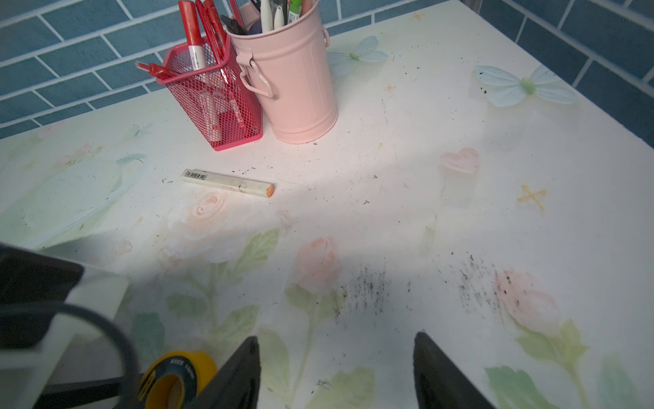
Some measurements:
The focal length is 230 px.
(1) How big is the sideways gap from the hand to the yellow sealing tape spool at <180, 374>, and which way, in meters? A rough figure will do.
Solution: 0.11 m left
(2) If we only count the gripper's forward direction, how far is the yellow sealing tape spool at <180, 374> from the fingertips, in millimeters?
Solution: 36 mm
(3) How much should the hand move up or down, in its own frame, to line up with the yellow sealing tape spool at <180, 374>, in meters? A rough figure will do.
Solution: 0.08 m down
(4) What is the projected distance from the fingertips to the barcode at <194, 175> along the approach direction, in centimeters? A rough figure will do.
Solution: 22 cm
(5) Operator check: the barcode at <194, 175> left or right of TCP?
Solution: left
